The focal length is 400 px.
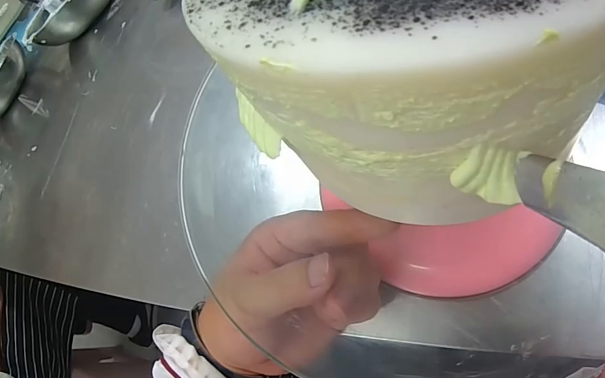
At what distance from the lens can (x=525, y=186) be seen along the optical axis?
0.10 metres

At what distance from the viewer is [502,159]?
103mm

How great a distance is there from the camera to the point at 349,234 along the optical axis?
18.4cm

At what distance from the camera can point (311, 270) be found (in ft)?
0.59

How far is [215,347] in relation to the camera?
0.23m

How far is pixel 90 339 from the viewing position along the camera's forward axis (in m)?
1.39
